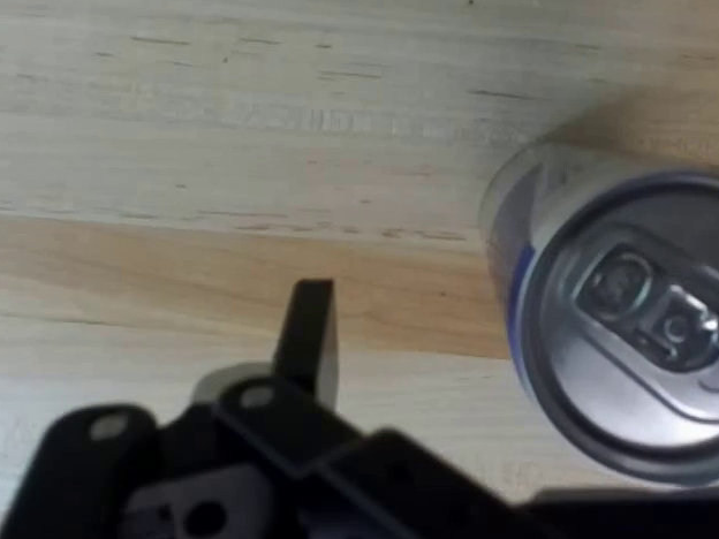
Question: Okay, how far behind the spot at pixel (61, 472) does the spot at pixel (528, 40) sit?
A. 6.1 in
B. 2.9 in
C. 13.1 in
Answer: A

Question: The spot at pixel (317, 57) is it farther from camera than the spot at pixel (555, 498)?
A. Yes
B. No
Answer: A

Question: Work out how far the spot at pixel (424, 454) is from the camera's viewpoint.
A. 1.9 in
B. 16.5 in
C. 8.0 in
D. 3.9 in
Answer: D

Question: Depth of the spot at pixel (440, 411) from the viewer?
A. 4.1 in
B. 11.2 in
C. 18.4 in
D. 6.8 in
Answer: B

Question: Does the spot at pixel (377, 325) lie beyond 20 in of the camera?
A. No
B. Yes
Answer: A

Question: Between the spot at pixel (317, 57) and the spot at pixel (440, 411), what's the distance?
A. 4.9 in
B. 7.2 in
Answer: A

